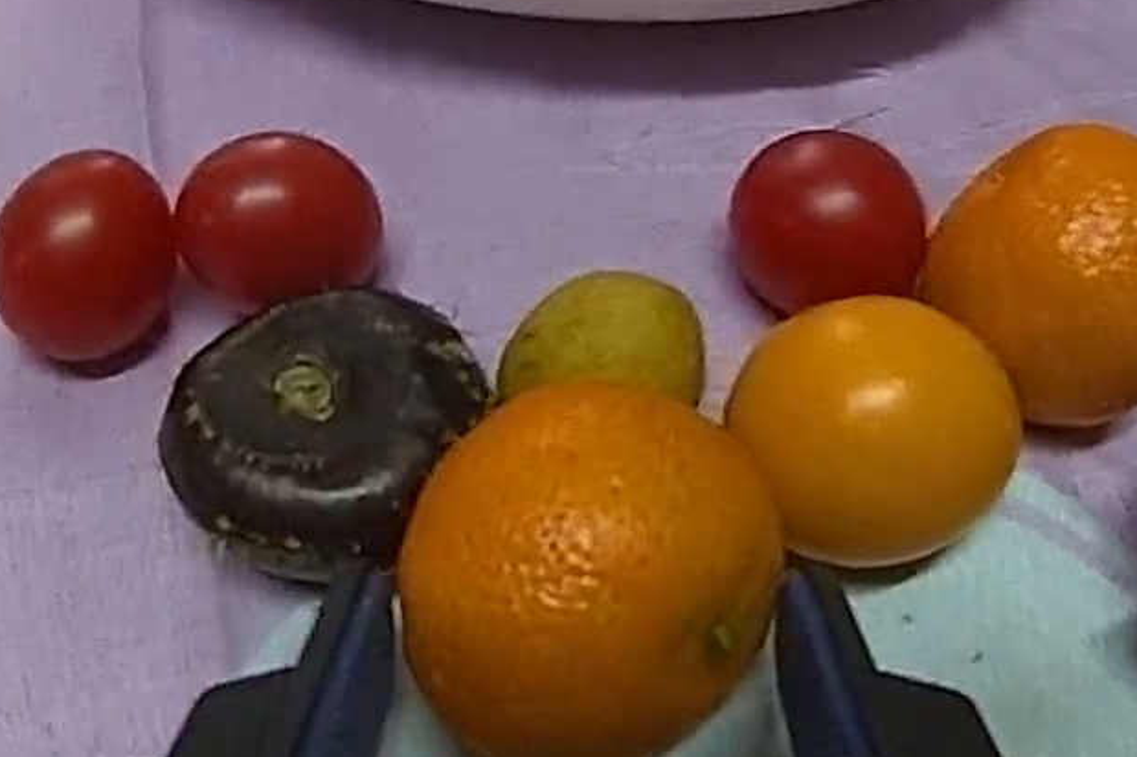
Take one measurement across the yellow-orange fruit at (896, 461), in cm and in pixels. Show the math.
Physical span ≈ 3.5 cm
Opposite edges: (815, 305), (943, 551)
Span in pixels = √((943 - 815)² + (551 - 305)²) = 277 px
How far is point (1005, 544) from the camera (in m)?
0.149
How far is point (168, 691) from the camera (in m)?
0.128
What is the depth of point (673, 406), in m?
0.121
